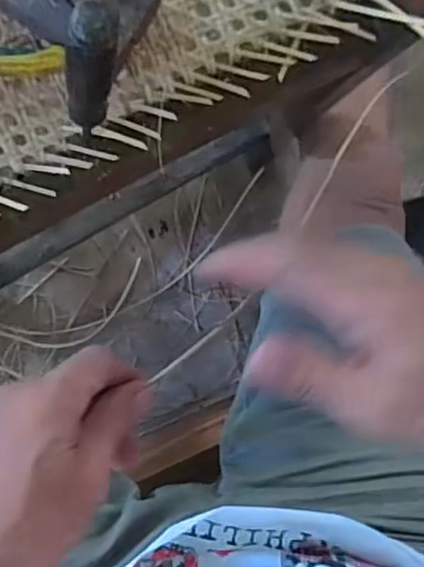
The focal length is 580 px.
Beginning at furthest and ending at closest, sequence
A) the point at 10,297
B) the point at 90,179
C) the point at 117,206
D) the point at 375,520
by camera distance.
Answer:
the point at 10,297 → the point at 117,206 → the point at 375,520 → the point at 90,179

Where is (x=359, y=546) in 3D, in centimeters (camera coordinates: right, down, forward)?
(9.2, 16.5, 35.6)

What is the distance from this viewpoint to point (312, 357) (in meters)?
0.264

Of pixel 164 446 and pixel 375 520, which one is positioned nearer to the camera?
pixel 375 520

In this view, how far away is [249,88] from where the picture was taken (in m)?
0.382

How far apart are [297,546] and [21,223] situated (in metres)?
0.264

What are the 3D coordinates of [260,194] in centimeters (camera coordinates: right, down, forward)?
(6.2, -11.6, 81.2)

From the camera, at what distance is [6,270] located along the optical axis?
63.4 centimetres

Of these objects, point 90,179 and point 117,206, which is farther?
point 117,206

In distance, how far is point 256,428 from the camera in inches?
17.69

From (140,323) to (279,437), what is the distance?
391mm

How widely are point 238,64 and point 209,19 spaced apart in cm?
3.1

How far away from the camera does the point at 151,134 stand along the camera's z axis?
0.371 meters

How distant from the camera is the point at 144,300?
803 mm

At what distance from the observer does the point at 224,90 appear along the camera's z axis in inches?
14.91

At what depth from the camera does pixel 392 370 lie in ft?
0.854

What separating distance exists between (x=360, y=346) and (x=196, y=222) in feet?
1.865

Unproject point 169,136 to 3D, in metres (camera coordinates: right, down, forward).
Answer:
(-0.028, -0.089, 0.371)

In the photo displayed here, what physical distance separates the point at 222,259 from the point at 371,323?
0.078 meters

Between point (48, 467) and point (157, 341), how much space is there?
56.2 centimetres

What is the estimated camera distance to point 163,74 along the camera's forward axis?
0.374 metres

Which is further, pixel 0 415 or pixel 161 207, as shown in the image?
pixel 161 207

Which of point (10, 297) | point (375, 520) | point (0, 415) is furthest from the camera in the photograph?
point (10, 297)
